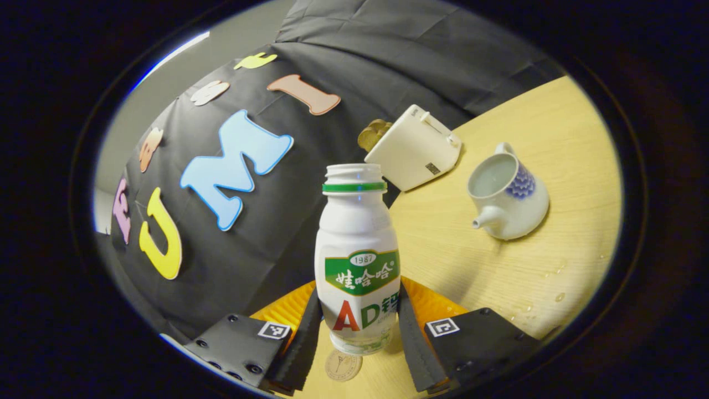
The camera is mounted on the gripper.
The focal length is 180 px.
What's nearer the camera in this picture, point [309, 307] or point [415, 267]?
point [309, 307]

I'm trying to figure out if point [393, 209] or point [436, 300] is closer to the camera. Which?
point [436, 300]

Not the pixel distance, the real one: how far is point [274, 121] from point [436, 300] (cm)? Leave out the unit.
64.2

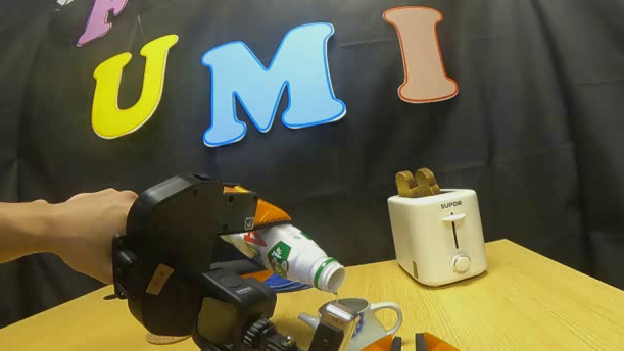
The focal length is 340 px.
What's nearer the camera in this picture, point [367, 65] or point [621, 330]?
point [621, 330]

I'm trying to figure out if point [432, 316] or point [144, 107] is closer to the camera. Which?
point [432, 316]

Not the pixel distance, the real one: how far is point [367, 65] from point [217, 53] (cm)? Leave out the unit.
41.2

